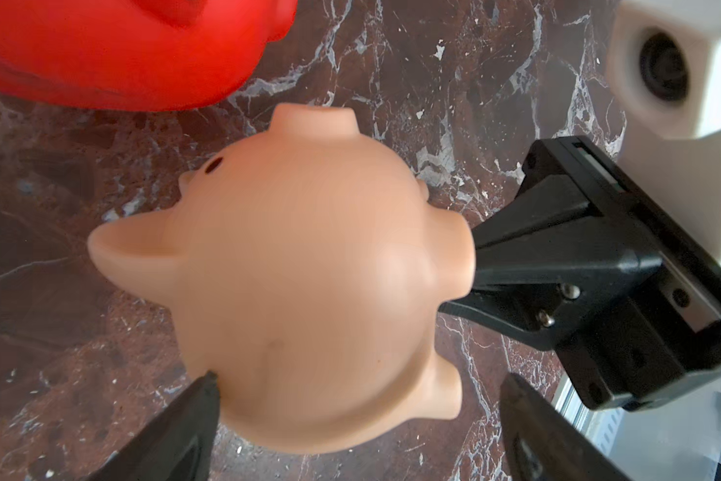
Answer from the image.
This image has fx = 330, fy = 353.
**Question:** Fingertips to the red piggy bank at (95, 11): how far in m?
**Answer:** around 0.112 m

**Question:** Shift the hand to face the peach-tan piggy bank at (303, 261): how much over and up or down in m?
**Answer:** 0.014 m left; 0.038 m up

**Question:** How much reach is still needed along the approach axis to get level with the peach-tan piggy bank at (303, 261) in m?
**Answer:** around 0.007 m

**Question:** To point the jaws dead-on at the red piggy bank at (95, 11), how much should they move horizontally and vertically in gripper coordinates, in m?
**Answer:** 0.061 m left; 0.092 m up

